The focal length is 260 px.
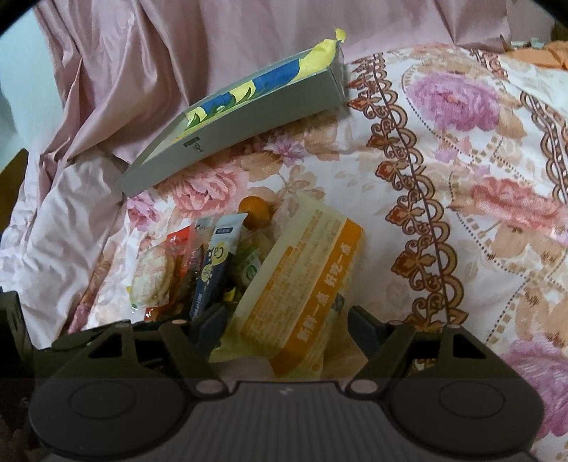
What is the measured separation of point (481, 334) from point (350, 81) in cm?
25.0

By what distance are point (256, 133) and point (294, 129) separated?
39 millimetres

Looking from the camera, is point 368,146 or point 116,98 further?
point 116,98

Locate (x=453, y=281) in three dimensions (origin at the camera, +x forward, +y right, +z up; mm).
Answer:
(147, 109, -23)

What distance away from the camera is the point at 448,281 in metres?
0.15

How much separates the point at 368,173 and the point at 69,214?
1.722 ft

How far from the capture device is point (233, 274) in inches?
8.73

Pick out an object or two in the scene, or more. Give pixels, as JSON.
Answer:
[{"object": "yellow-orange bread pack", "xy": [302, 284]}]

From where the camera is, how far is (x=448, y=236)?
0.16 metres

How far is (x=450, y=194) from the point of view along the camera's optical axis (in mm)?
167

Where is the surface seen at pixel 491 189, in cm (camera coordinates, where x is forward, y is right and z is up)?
(14.6, 14.9, 4.1)

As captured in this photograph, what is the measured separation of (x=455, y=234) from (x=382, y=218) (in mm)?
60

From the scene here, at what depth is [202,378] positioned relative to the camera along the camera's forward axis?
0.192ft

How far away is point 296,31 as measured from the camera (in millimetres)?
385

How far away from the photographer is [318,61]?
0.32 m

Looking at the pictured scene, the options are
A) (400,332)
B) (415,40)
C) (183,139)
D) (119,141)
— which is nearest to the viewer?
(400,332)

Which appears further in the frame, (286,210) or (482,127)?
(286,210)

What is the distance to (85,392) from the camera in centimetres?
4.1
